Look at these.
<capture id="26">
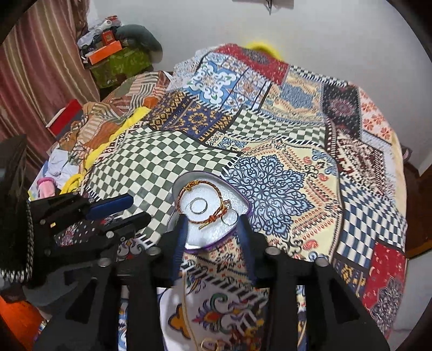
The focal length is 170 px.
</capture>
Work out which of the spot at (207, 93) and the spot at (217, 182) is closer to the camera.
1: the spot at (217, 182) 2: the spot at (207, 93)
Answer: 1
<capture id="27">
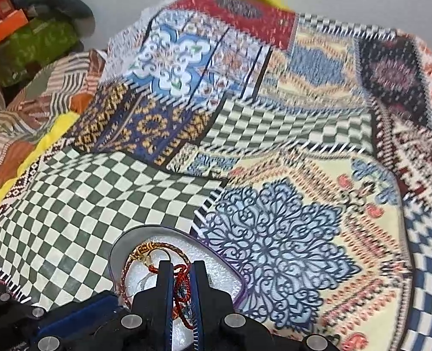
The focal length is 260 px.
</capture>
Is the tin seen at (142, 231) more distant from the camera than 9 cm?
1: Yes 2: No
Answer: 1
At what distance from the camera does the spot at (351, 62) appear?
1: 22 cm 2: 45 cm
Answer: 2
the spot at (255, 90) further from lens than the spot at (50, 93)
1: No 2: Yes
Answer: 1
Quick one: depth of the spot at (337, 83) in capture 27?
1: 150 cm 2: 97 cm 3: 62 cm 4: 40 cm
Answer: 4
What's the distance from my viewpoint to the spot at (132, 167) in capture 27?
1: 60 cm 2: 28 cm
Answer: 2
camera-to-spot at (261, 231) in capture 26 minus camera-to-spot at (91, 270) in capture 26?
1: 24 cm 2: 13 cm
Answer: 2
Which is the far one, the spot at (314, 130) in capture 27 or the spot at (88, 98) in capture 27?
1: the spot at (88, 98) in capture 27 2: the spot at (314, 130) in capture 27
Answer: 1
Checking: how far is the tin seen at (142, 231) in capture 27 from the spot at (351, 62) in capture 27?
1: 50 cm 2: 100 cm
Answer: 1
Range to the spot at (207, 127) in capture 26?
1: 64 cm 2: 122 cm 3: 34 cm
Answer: 3
